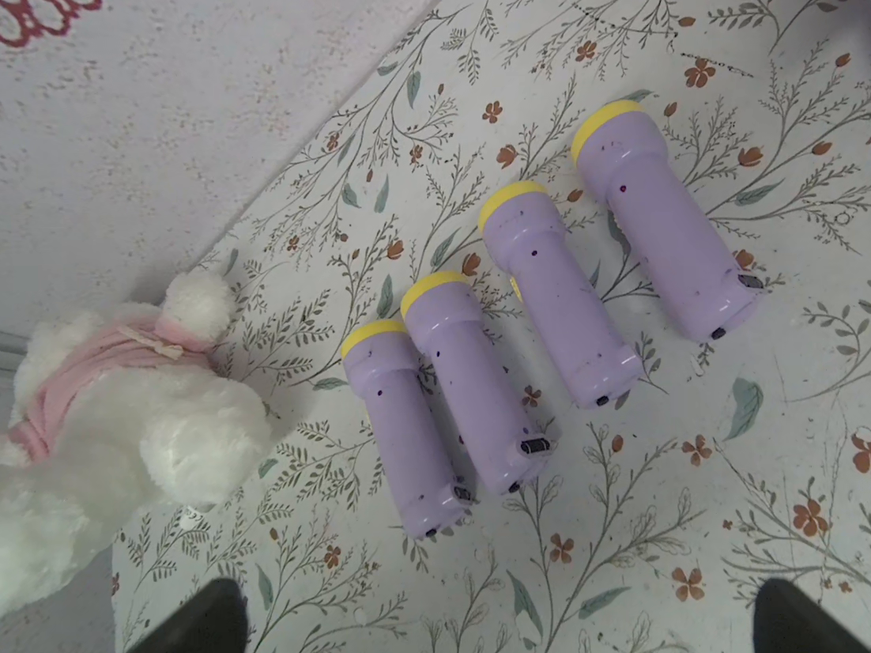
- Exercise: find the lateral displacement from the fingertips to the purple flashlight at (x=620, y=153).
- I'd say 5.5 centimeters to the right.
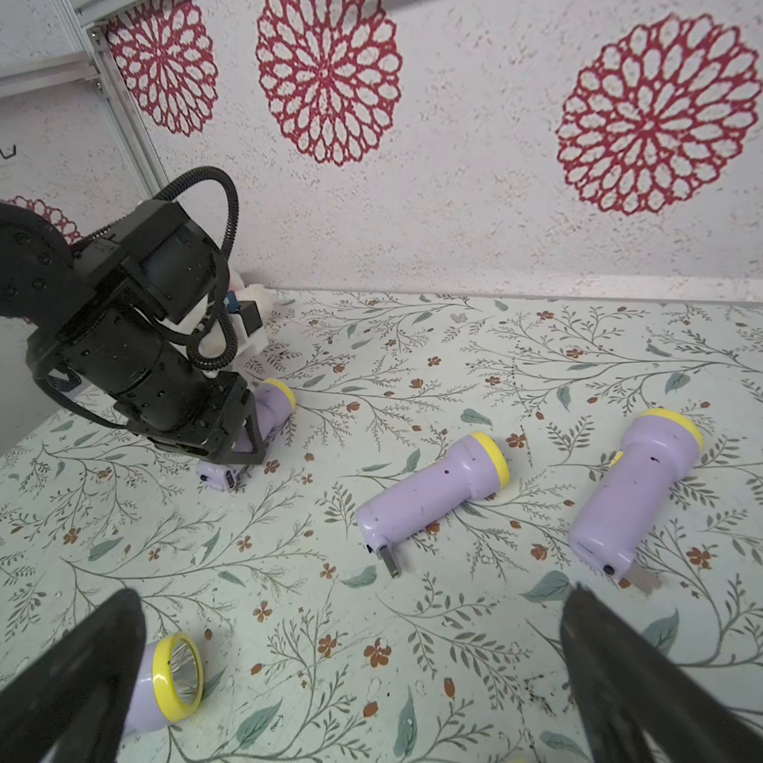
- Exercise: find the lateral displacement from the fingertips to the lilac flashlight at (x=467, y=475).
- I'd say 8.5 centimeters to the right.
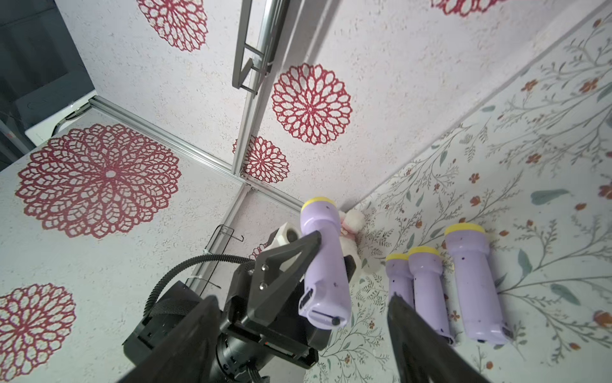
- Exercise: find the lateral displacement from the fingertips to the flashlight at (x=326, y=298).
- I'd say 1.5 centimeters to the right.
